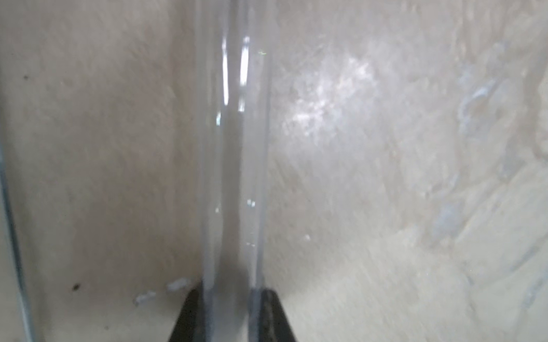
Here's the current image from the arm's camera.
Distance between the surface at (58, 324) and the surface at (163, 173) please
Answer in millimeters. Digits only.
51
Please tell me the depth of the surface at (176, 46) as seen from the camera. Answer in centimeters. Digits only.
7
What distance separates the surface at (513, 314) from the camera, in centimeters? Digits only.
13
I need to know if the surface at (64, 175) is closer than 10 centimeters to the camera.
Yes.
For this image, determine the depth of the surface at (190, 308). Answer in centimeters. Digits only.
9
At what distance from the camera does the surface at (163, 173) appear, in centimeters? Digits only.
8
